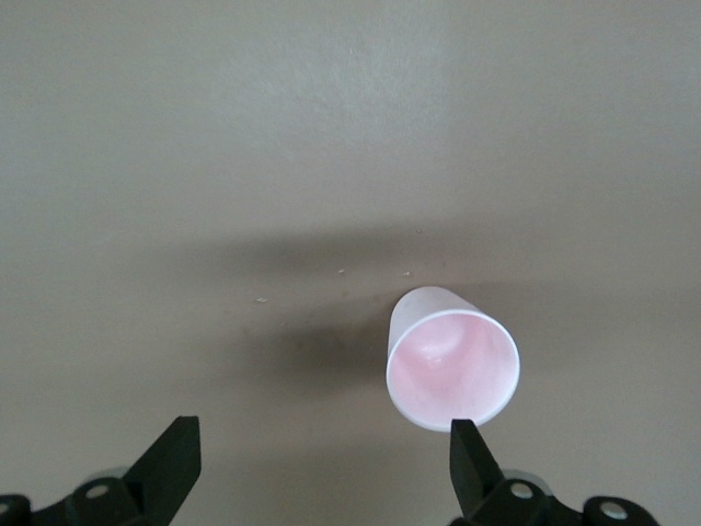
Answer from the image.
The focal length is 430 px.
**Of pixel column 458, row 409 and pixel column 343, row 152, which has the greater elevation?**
pixel column 458, row 409

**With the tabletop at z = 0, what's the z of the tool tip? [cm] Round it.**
16 centimetres

